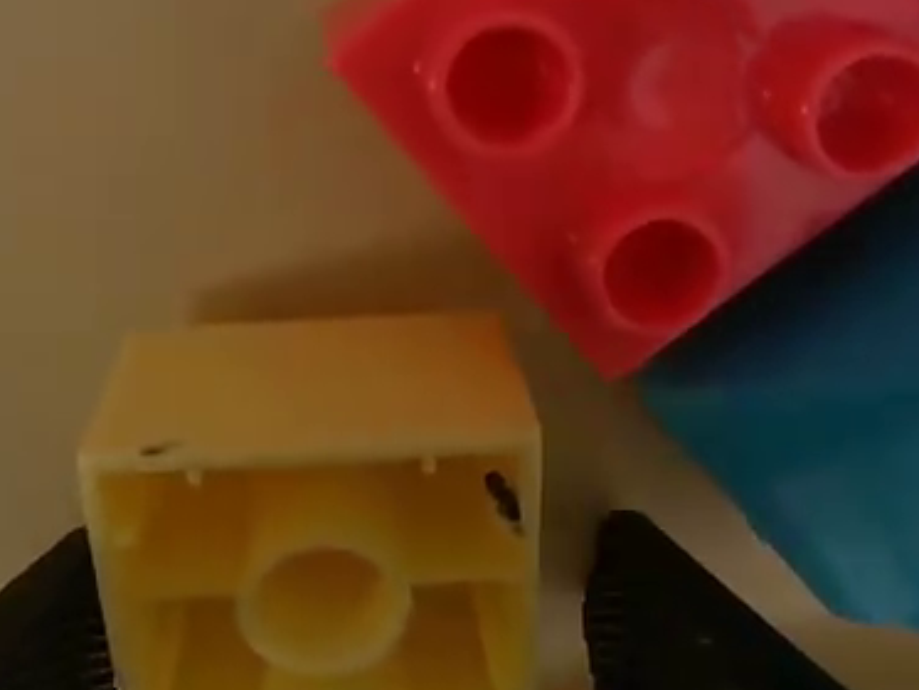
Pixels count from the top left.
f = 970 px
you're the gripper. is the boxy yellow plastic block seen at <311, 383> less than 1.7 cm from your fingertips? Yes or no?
no
